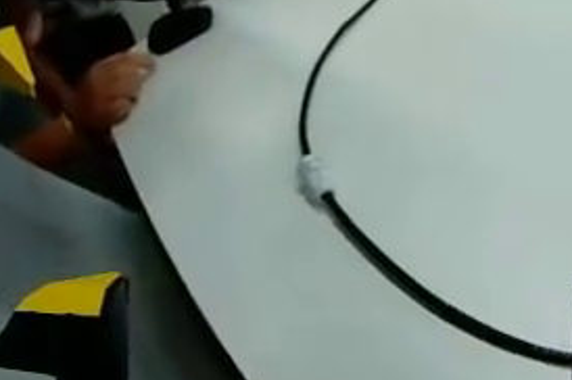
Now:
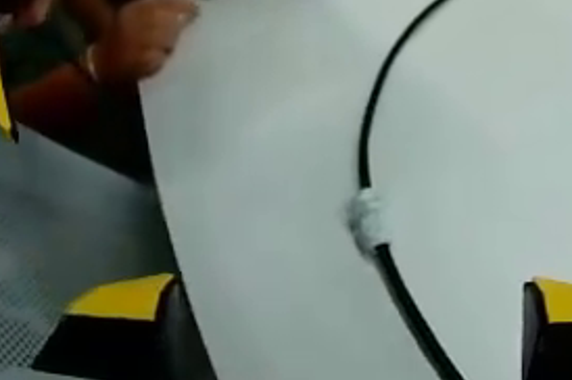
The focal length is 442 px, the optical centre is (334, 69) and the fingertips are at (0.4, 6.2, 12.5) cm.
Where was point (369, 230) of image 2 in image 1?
[313, 183]
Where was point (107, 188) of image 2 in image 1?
[103, 212]
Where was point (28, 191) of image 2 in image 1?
[36, 219]
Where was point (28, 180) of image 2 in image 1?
[35, 209]
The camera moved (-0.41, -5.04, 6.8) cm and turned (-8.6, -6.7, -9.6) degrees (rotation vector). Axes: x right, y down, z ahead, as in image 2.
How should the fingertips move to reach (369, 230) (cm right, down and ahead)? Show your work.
Match in image 1: (313, 183)
Lens distortion: small
Without the rotation = (313, 183) rotated by (8.6, 6.7, 9.6) degrees = (352, 114)
Disparity in y = 114 - 230 = -116 px
Pixels from centre = 114 - 69 = 45 px
Depth = (focal length · move down - pixels from centre · move ahead) / disparity = (442 · (-5.04) - 45 · 6.8) / (-116) = (-2227.68 - 306) / (-116) = -2533.68 / (-116) = 21.8 cm
Right of the camera ≈ 1.8 cm
Down from the camera ≈ 8.4 cm
From the fingertips = (right, down, depth) - fingertips = (1.8, 8.4, 21.8) - (0.4, 6.2, 12.5) = (1.4, 2.2, 9.3) cm
Would the fingertips close on that exact spot? no
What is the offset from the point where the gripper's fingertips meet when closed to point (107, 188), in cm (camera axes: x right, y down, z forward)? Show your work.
Match in image 1: (103, 212)
Lens distortion: large, but it has little effect on this depth
Without the rotation = (103, 212) rotated by (8.6, 6.7, 9.6) degrees = (157, 104)
Disparity in y = 104 - 188 = -84 px
Pixels from centre = 104 - 69 = 35 px
Depth = (focal length · move down - pixels from centre · move ahead) / disparity = (442 · (-5.04) - 35 · 6.8) / (-84) = (-2227.68 - 238) / (-84) = -2465.68 / (-84) = 29.4 cm
Right of the camera ≈ -17.2 cm
Down from the camera ≈ 9.0 cm
From the fingertips = (right, down, depth) - fingertips = (-17.2, 9.0, 29.4) - (0.4, 6.2, 12.5) = (-17.6, 2.8, 16.9) cm
Would the fingertips close on that exact spot? no
